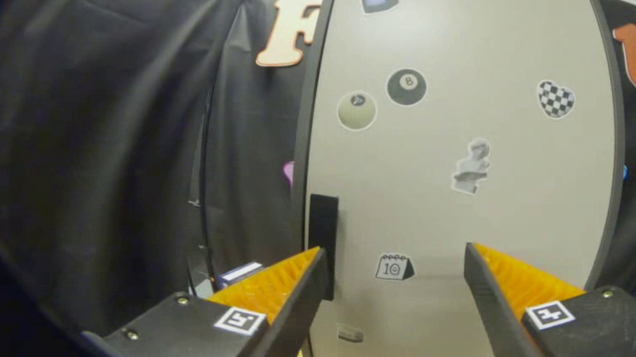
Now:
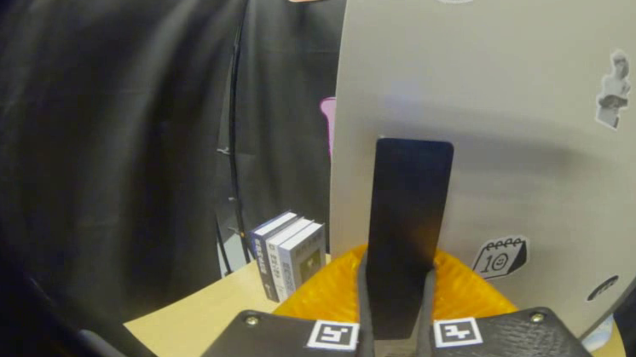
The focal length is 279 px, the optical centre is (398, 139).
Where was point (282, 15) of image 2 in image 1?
[251, 77]
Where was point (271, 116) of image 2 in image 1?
[237, 173]
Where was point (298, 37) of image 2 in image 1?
[264, 101]
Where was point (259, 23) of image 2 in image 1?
[229, 83]
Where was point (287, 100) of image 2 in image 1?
[252, 160]
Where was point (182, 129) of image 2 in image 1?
[159, 178]
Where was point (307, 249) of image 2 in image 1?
hidden
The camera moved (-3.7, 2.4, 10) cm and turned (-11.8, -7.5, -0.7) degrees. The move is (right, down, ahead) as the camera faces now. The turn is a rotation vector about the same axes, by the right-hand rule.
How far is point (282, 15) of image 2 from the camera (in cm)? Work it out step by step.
Same point in image 1: (251, 77)
Lens distortion: too large to triangulate
Estimated depth ≈ 63.5 cm
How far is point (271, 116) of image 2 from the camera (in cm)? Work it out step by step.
Same point in image 1: (237, 173)
Lens distortion: too large to triangulate
Estimated depth ≈ 68.1 cm
